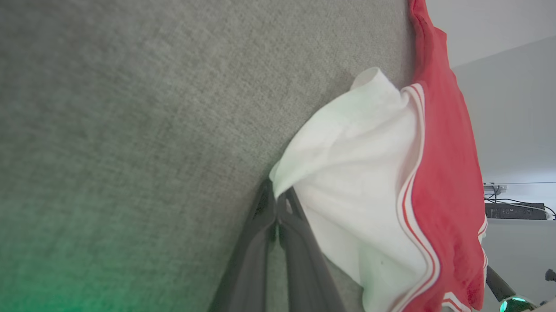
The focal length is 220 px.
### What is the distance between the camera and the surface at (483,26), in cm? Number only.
43.7

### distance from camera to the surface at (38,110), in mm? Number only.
46

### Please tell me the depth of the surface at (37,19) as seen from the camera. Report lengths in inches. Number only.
1.7

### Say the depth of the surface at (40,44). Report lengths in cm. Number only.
4.5

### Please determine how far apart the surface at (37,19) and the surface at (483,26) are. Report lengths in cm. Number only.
67.9

